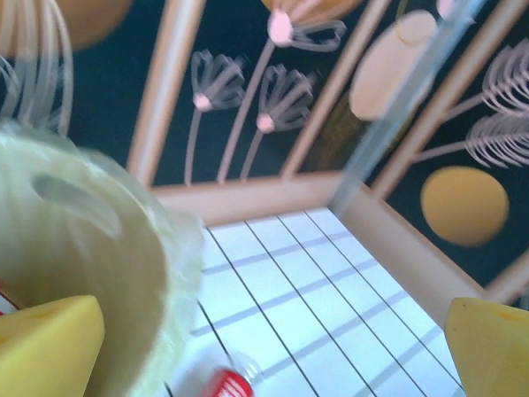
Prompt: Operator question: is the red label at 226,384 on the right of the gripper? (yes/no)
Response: No.

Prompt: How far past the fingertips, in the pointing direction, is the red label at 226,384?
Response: 8.1 in or so.

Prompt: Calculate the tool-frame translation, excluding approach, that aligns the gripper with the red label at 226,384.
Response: Move the gripper 2.1 in left and 13.2 in down.

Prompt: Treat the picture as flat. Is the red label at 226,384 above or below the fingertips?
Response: In the picture, the red label at 226,384 is below the fingertips.

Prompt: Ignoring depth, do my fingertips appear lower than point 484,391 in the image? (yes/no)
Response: No.

